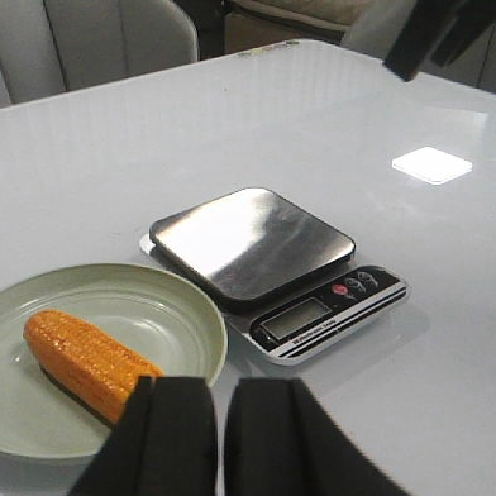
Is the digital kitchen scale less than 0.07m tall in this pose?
yep
